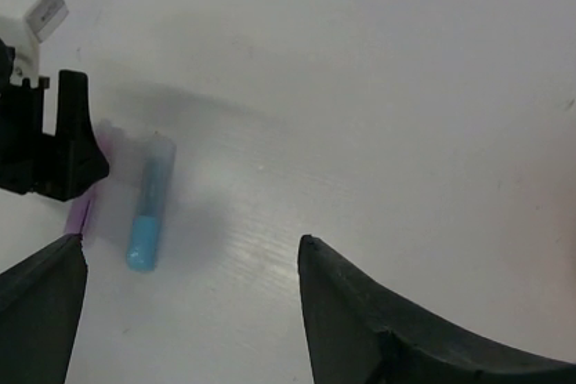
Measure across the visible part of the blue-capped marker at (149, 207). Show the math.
Actual size ≈ 12.4 cm
Edges: (138, 271), (163, 136)
Size in the image = √((163 - 138)² + (271 - 136)²) = 137 px
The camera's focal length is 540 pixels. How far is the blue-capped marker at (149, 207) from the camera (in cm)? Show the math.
Depth = focal length · actual size / size in the image = 540 · 12.4 / 137 = 48.9 cm
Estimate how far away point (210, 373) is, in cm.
42.0
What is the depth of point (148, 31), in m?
0.541
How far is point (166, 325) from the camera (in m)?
0.444
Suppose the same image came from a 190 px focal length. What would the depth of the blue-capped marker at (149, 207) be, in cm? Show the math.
Depth = focal length · actual size / size in the image = 190 · 12.4 / 137 = 17.2 cm
